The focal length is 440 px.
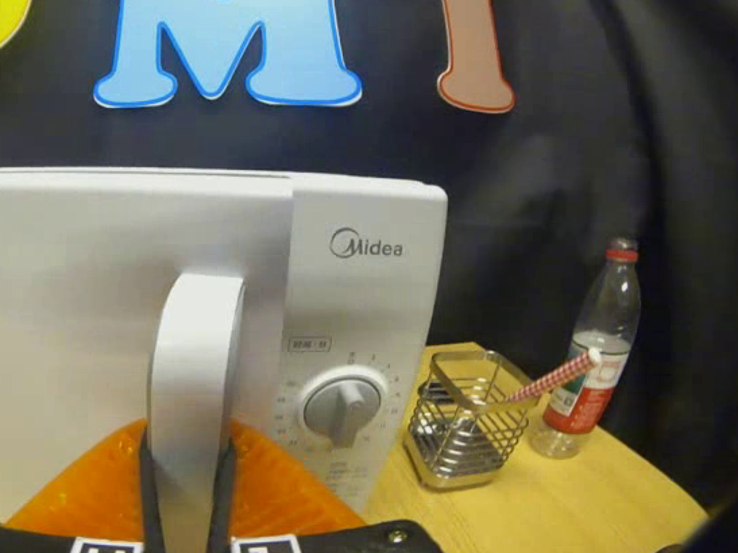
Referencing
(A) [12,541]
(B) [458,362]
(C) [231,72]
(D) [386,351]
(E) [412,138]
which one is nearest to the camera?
(A) [12,541]

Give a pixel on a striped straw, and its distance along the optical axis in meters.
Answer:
(552, 379), 0.295 meters

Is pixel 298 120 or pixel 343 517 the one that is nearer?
pixel 343 517

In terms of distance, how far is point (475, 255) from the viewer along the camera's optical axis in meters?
0.619

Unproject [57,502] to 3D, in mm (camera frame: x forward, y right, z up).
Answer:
(70, -62, -62)

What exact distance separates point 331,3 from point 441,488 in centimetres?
61.1

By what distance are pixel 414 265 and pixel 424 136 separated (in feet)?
1.350

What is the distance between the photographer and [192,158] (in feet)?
1.529

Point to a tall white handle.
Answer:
(196, 341)

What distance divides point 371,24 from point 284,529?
0.597 metres

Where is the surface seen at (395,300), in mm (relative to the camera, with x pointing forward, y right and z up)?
(199, 13, -12)

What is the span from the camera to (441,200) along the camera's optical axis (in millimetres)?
191

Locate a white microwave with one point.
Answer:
(26, 314)

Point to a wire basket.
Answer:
[458,424]

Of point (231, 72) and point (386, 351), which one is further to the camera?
point (231, 72)

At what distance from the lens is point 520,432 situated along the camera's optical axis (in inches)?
12.54

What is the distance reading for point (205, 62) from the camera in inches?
17.42

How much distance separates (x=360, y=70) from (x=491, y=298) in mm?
398

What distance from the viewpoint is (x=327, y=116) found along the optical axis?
504 mm

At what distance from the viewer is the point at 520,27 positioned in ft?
1.879

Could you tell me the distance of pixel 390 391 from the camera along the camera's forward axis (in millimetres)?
214
